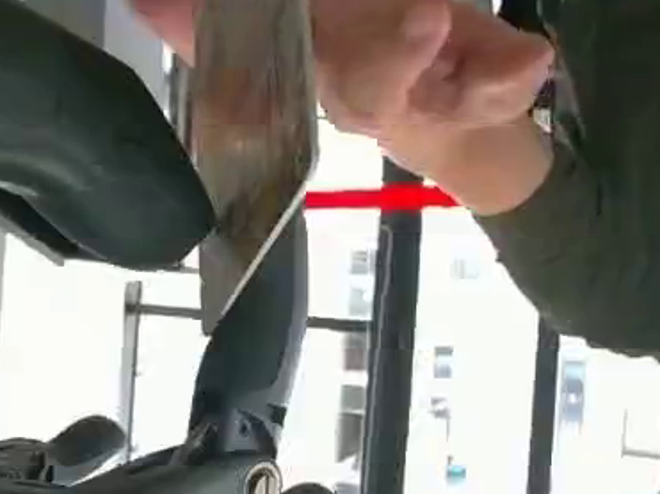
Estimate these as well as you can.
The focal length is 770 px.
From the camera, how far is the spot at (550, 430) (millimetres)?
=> 3132 millimetres
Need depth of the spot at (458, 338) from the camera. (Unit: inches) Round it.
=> 130 inches
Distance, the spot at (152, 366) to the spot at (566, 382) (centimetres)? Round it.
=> 185 centimetres
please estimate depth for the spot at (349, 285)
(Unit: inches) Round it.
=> 136 inches
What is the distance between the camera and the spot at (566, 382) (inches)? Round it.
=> 124 inches
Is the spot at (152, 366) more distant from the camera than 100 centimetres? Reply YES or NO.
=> YES
